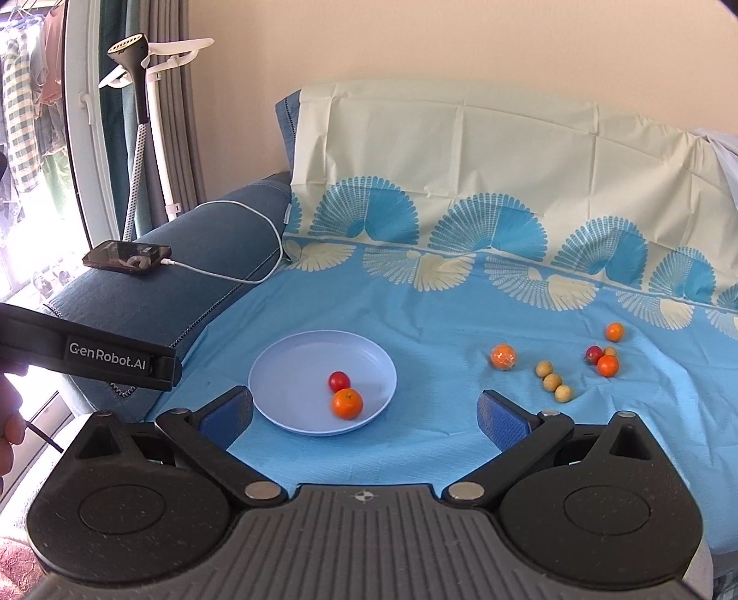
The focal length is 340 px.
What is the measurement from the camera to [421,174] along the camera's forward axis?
0.719m

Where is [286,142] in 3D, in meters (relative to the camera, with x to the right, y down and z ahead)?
(-0.205, -0.431, 0.804)

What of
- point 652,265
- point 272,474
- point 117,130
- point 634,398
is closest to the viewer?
point 272,474

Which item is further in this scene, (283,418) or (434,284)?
(434,284)

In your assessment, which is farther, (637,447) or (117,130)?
(117,130)

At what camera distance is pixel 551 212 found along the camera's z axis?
667mm

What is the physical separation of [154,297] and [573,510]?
519 millimetres

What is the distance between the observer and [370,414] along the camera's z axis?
40.8 cm

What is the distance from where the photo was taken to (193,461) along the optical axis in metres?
0.065

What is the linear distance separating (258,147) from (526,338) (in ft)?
3.090

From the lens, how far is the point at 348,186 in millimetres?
760

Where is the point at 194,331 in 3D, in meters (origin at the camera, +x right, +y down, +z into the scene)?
(-0.282, 0.035, 0.519)

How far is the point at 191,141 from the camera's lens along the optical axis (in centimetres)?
97.5

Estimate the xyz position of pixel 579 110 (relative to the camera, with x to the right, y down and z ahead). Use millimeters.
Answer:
(477, -446, 570)

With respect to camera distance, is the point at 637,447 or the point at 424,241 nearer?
the point at 637,447

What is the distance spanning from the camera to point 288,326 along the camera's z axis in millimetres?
570

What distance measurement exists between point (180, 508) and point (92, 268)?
1.819ft

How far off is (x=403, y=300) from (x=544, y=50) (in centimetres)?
72.9

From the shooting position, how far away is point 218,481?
0.192 ft

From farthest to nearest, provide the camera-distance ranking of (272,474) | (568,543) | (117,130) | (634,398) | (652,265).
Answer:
1. (117,130)
2. (652,265)
3. (634,398)
4. (272,474)
5. (568,543)

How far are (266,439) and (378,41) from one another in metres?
0.934

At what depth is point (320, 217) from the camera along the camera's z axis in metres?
0.790
